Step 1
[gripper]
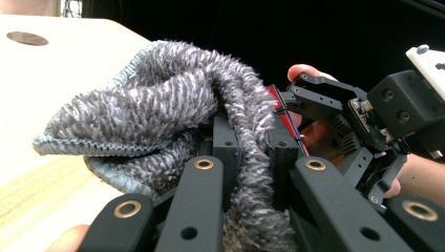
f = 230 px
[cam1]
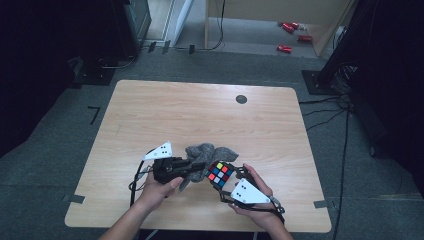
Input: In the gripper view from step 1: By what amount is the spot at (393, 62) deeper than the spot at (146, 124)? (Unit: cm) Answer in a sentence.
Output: Behind the spot at (146, 124), at a greater camera distance, sits the spot at (393, 62), by 69.3 centimetres.
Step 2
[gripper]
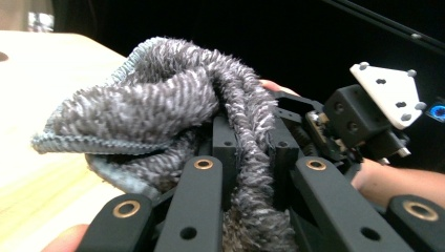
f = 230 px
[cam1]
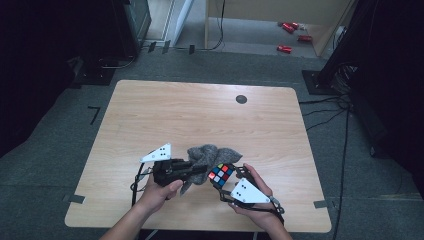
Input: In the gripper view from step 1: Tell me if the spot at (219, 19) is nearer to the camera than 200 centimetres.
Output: yes
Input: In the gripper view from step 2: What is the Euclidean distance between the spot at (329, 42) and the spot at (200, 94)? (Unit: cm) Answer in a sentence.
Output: The distance of the spot at (329, 42) from the spot at (200, 94) is about 90.4 centimetres.
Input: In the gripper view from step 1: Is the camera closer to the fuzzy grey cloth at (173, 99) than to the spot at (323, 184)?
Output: no
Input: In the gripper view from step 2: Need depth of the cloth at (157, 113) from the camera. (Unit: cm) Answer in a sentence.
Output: The estimated depth of the cloth at (157, 113) from the camera is 8.8 centimetres.
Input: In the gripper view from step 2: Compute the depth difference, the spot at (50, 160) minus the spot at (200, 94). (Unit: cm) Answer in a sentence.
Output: The offset in depth of the spot at (50, 160) relative to the spot at (200, 94) is 13.0 centimetres.
